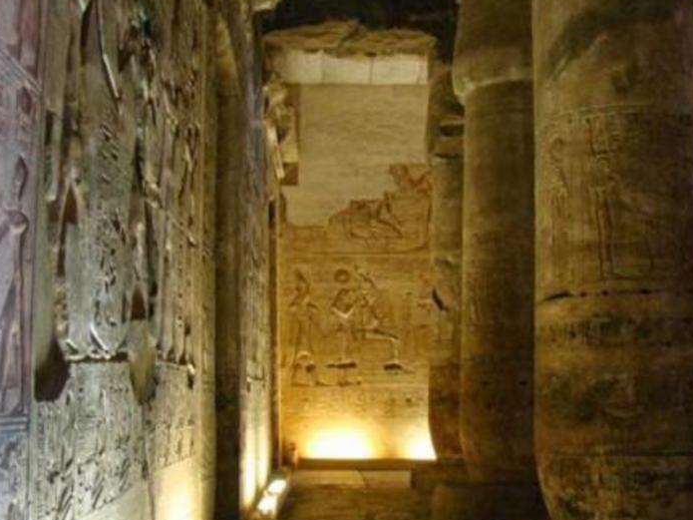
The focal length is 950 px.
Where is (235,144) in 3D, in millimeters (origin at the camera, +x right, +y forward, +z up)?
(-874, 7575, 915)

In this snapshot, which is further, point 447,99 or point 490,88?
point 447,99

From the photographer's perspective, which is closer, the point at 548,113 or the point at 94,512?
the point at 94,512

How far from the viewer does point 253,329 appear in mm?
9358

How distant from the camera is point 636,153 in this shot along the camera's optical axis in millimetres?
4898

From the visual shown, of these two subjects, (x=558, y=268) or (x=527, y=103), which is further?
(x=527, y=103)

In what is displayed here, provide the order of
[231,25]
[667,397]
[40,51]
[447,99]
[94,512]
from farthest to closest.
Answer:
[447,99], [231,25], [667,397], [94,512], [40,51]

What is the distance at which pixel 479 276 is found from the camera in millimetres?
8200

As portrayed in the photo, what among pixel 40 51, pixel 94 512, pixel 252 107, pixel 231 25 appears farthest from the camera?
pixel 252 107

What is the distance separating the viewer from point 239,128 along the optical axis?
7709 mm

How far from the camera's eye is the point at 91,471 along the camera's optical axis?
3.08 m

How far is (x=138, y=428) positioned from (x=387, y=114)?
1237cm

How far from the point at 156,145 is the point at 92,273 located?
52.7 inches

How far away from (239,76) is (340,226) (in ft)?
26.4

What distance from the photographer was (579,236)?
16.4 ft

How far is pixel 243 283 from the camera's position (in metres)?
7.99

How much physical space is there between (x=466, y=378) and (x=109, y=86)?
5409mm

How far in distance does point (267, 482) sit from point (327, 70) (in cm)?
634

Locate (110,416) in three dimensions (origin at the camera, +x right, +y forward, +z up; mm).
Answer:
(-827, 3363, -549)

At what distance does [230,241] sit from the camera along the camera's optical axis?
7.43 m

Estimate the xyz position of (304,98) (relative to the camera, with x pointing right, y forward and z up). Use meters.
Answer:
(-0.69, 15.75, 2.66)

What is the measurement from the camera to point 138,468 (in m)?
3.88

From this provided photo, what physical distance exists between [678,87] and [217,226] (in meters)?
3.69
